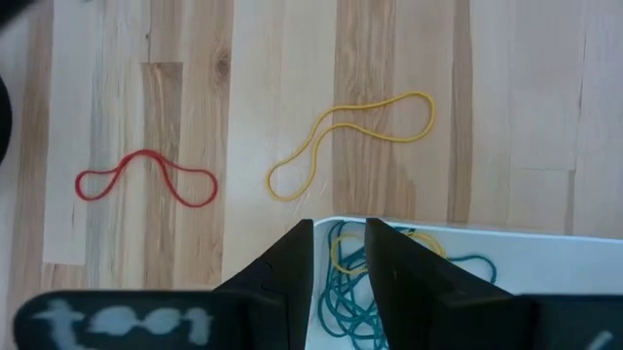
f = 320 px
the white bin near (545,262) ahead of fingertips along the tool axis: 10 centimeters
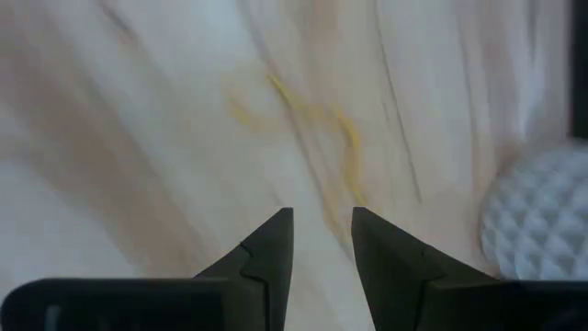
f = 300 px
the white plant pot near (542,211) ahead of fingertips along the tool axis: 10 centimeters
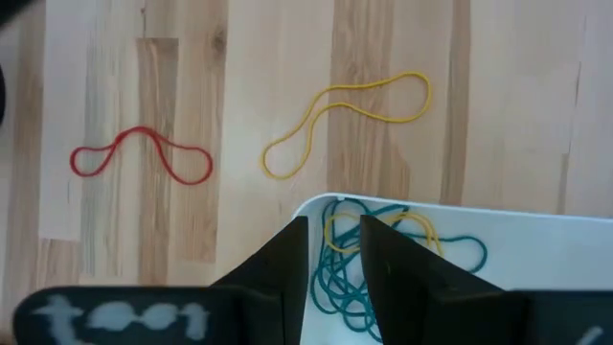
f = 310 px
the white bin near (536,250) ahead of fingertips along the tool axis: 10 centimeters
